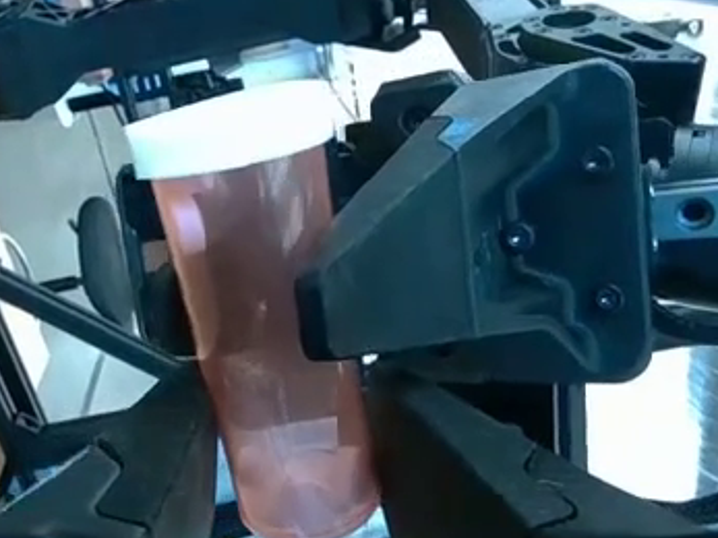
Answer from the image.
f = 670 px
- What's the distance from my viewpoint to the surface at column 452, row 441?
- Approx. 7.9 cm
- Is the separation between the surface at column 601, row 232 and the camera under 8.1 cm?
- No
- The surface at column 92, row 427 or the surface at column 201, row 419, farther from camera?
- The surface at column 92, row 427
